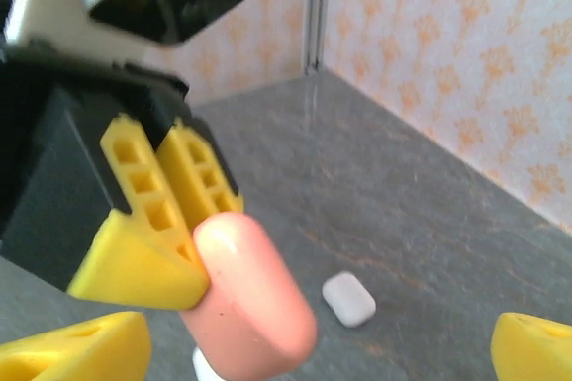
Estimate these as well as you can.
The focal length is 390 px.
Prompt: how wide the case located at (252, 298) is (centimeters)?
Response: Looks like 4.0 cm.

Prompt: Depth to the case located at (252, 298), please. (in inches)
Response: Somewhere near 4.9 in.

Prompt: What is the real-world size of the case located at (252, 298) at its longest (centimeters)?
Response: I'd guess 5.7 cm.

